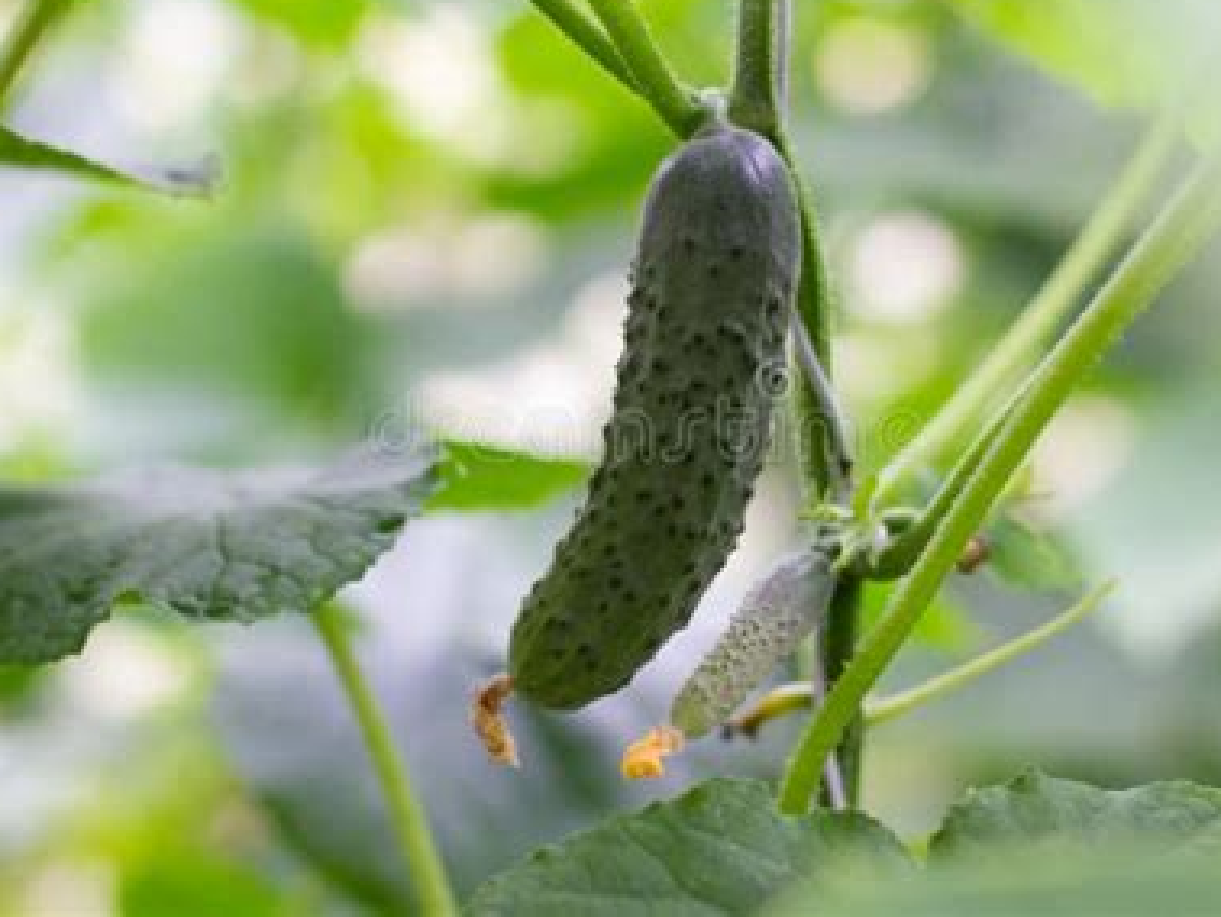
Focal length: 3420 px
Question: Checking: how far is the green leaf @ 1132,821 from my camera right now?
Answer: It's about 498 mm away.

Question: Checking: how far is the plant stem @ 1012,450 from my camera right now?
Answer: It's about 507 mm away.

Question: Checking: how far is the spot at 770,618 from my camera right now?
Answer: It's about 536 mm away.

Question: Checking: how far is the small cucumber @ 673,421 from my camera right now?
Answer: It's about 535 mm away.

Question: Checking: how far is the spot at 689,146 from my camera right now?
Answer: It's about 537 mm away.

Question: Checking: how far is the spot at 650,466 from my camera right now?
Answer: It's about 533 mm away.

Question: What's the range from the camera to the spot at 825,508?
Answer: Roughly 546 mm from the viewpoint.

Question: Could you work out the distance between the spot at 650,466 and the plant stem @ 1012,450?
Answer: My estimate is 60 mm.

